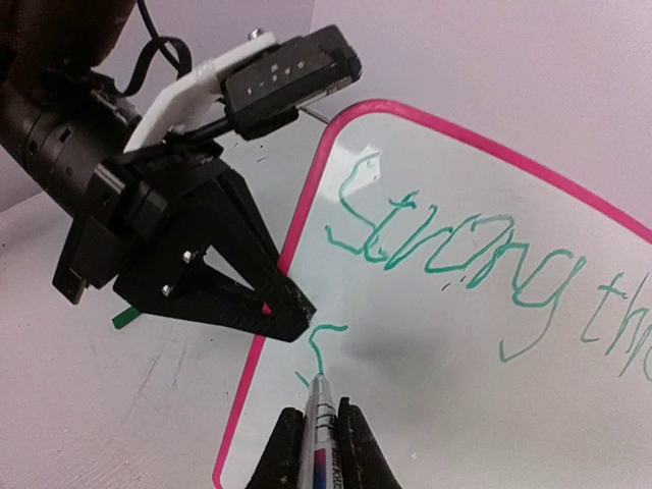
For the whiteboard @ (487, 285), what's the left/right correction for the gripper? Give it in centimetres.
7.2cm right
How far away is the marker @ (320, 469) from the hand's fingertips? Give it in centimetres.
3.1cm
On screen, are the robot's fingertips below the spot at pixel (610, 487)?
no
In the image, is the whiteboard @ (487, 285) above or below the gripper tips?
above
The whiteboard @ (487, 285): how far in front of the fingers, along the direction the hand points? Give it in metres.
0.058m
